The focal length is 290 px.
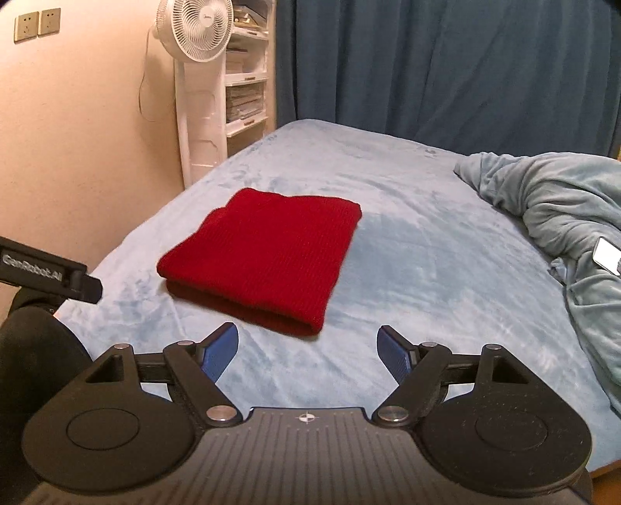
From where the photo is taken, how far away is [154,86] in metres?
0.910

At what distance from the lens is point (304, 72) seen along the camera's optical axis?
1.289 meters

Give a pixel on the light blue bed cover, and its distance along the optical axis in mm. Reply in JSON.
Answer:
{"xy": [408, 264], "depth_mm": 556}

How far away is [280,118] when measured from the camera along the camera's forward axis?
1496 millimetres

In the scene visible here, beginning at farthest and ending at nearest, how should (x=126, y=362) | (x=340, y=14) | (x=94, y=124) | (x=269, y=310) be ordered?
(x=340, y=14)
(x=94, y=124)
(x=269, y=310)
(x=126, y=362)

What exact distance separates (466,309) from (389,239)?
0.764 ft

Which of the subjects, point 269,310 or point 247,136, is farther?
point 247,136

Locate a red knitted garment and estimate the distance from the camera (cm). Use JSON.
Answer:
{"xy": [264, 253], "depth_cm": 43.4}

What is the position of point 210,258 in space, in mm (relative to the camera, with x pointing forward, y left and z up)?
(420, 148, 6)

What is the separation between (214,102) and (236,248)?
0.940 metres

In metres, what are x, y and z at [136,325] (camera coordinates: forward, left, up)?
(0.364, 0.253, -0.092)

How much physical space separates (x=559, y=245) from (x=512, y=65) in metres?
1.056

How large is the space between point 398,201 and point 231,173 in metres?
0.491

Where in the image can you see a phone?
(607, 256)

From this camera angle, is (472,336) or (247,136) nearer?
(472,336)

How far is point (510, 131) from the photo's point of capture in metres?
1.133

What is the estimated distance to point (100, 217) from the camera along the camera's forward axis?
0.875 meters

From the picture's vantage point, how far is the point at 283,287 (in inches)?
15.92

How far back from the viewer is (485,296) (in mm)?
500

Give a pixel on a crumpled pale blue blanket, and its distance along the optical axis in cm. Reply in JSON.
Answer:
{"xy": [551, 218], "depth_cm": 59.4}

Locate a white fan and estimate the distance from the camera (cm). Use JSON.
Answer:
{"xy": [194, 58], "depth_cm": 72.3}

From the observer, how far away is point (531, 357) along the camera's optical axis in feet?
1.254
